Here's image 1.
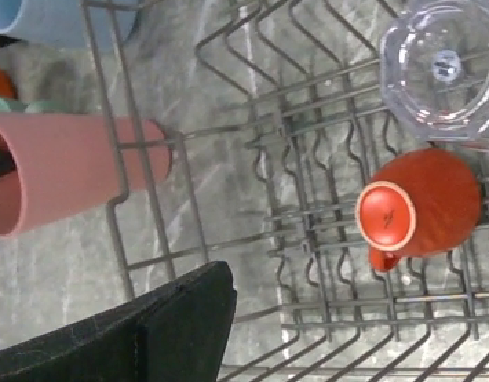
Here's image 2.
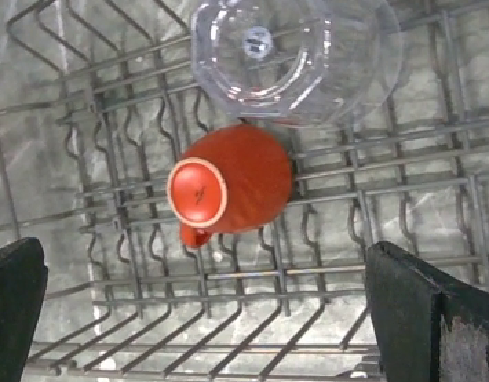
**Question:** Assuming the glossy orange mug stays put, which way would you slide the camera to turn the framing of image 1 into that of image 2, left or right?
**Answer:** right

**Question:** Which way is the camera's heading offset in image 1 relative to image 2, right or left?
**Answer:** left

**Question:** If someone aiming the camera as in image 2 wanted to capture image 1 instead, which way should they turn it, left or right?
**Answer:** left

